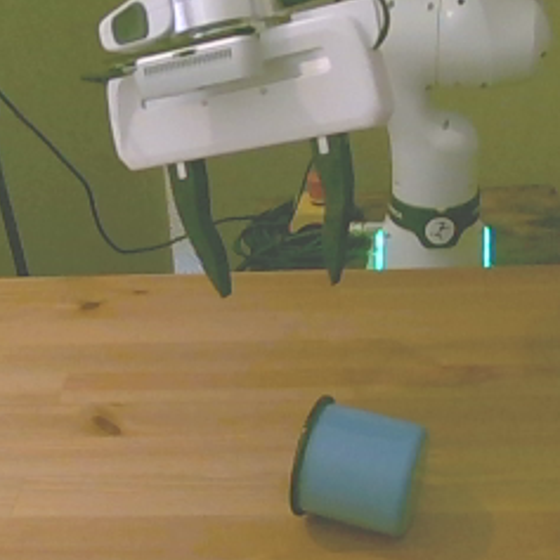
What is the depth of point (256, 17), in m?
0.584
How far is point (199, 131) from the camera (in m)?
0.631
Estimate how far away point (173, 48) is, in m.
0.616
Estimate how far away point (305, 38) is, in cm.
58.5
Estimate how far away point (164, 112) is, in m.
0.638
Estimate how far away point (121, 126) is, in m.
0.652
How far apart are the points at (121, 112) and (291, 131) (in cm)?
12.9
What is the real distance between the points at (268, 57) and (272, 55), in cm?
0.4
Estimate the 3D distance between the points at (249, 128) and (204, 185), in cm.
6.3
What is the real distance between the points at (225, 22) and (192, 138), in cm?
8.6
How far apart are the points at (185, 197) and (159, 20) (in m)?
0.122
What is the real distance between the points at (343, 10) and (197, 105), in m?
0.118
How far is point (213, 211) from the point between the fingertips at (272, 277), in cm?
6.5
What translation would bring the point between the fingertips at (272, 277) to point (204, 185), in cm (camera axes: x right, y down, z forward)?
-4.9, -6.6, -0.2
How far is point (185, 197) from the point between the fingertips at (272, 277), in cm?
8.4
